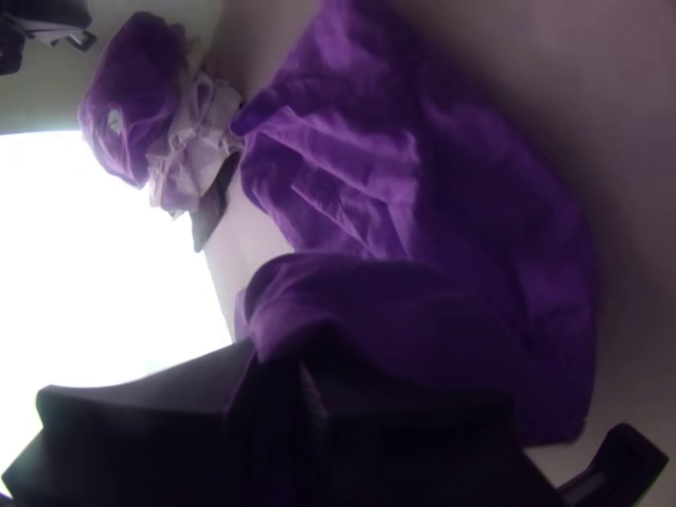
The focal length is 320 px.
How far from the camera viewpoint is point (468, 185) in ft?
0.501

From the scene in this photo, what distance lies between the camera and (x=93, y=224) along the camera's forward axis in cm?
58.6

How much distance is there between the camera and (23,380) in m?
0.321

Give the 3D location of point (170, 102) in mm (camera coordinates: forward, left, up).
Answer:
(337, 202, 195)

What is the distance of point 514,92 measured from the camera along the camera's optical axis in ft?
0.486

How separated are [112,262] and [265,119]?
546 millimetres

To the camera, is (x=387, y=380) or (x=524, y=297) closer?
(x=387, y=380)

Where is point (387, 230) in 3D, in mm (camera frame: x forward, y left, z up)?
(191, -29, 13)

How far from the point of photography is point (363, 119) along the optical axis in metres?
0.186

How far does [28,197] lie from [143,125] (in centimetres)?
55.1

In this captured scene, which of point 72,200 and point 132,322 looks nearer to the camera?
point 132,322

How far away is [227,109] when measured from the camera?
0.382 metres

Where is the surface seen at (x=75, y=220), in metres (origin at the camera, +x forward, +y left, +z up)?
(0.566, 0.598, 0.083)

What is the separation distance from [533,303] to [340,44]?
0.633 ft

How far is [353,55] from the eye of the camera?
184mm

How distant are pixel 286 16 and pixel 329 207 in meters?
0.259

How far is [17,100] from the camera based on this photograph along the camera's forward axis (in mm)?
525

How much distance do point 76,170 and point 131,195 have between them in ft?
0.654

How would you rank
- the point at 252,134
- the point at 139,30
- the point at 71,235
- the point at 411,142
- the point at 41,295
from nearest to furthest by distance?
1. the point at 411,142
2. the point at 252,134
3. the point at 139,30
4. the point at 41,295
5. the point at 71,235

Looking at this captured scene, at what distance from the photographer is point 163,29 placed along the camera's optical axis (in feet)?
1.297

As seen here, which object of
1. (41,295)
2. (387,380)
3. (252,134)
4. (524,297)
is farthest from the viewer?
(41,295)

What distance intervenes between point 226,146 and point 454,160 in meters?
0.319

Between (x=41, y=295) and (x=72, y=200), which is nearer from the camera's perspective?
(x=41, y=295)
